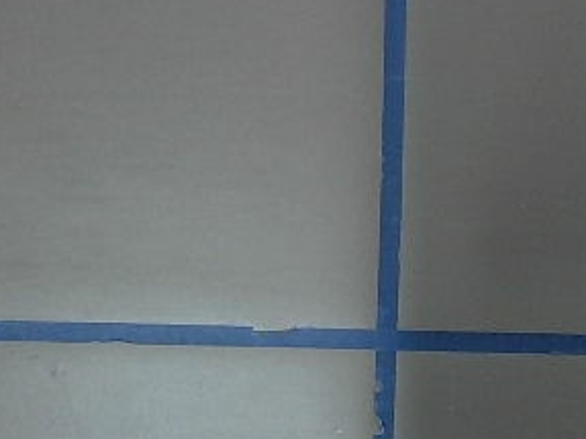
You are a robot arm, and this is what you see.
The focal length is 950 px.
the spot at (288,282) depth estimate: 45.0 centimeters
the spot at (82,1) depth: 45.3 centimeters
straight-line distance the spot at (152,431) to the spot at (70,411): 4.1 centimeters
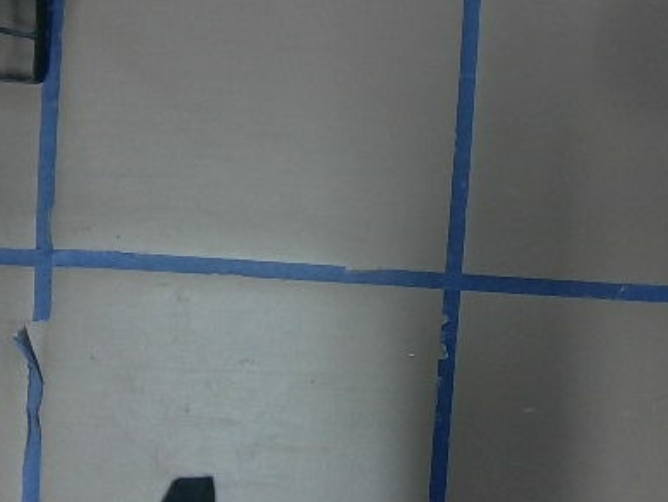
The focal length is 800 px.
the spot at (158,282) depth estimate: 48.0 centimeters
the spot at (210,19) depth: 46.4 centimeters
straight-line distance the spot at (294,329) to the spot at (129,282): 10.1 centimeters
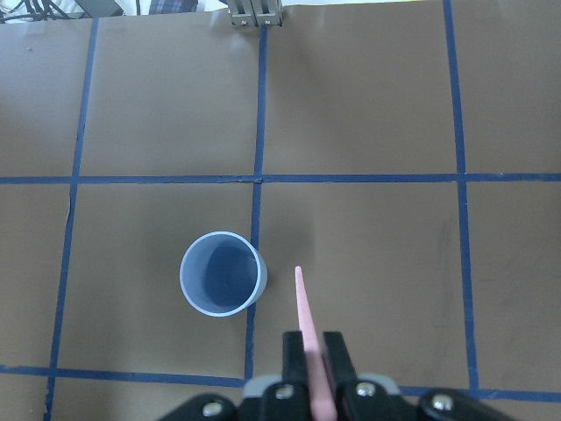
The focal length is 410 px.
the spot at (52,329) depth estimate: 50.0 centimeters
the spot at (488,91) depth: 49.2 centimeters
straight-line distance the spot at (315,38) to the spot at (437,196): 25.7 centimeters
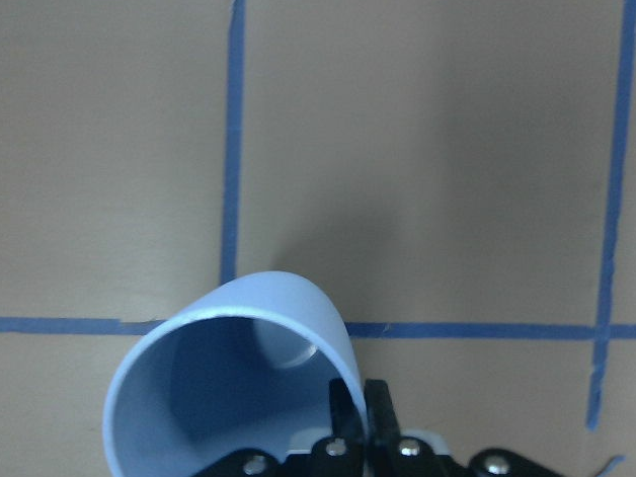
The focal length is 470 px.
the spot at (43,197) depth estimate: 28.4 centimeters
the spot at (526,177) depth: 29.3 centimeters
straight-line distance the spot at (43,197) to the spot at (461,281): 26.2 centimeters
